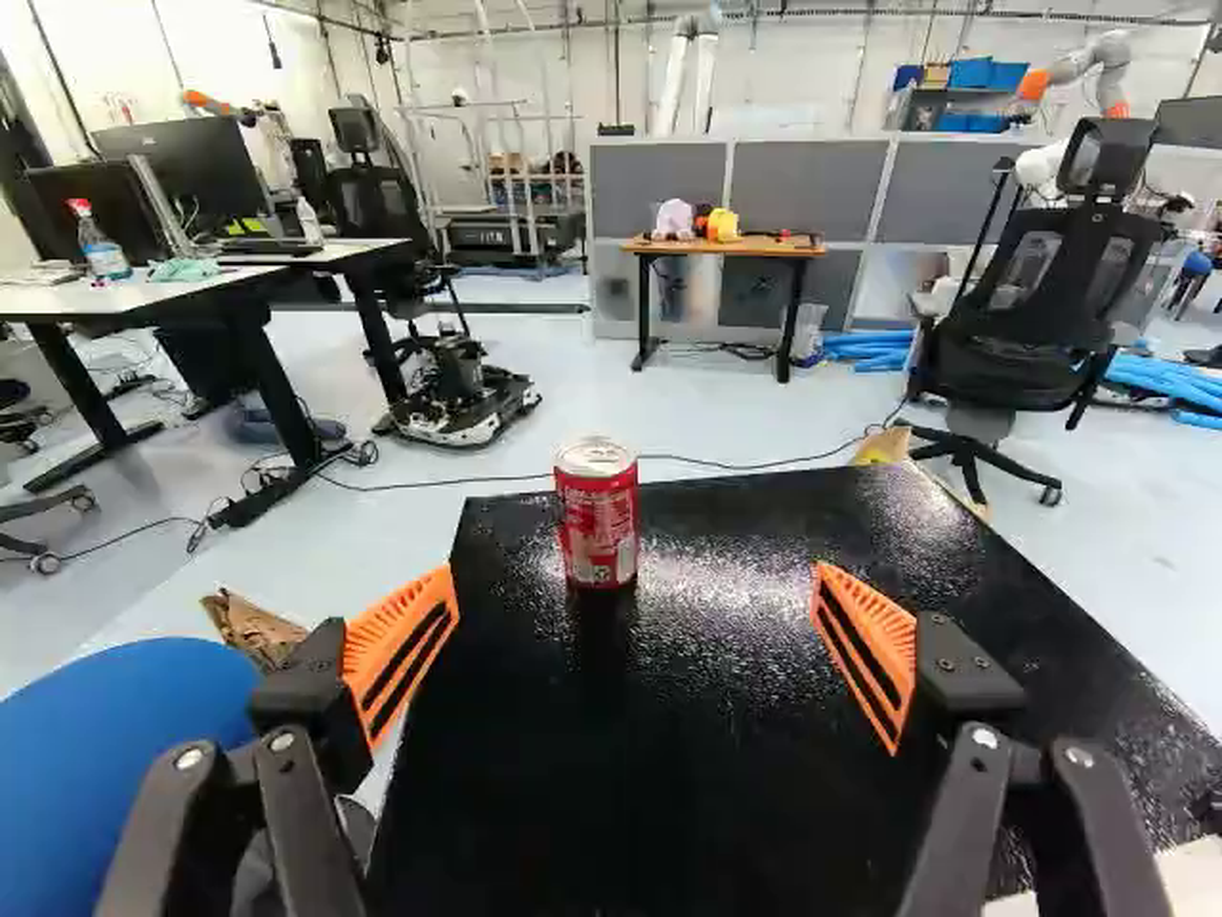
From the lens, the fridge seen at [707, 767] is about 9.7 in away.
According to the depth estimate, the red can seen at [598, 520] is 12.2 in from the camera.
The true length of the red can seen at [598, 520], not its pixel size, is 4.5 in.
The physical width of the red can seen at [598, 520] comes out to 2.1 in.
